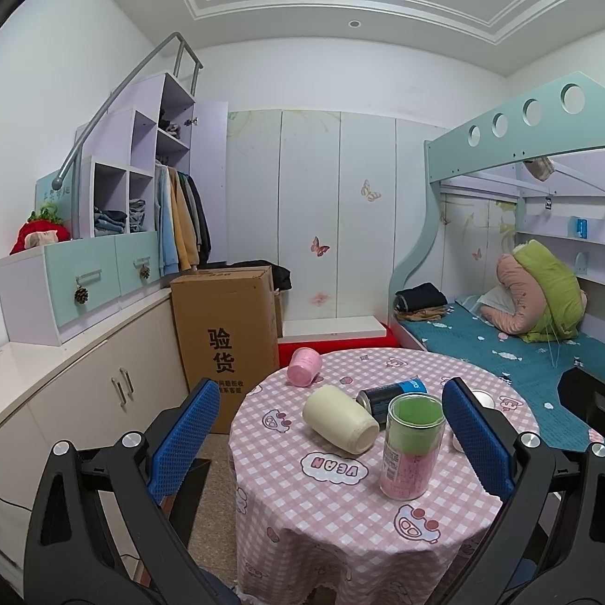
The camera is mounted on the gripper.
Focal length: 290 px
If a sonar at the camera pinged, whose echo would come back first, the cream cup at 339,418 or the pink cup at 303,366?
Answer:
The cream cup.
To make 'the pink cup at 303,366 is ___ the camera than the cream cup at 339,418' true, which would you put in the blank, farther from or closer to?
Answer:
Farther from.
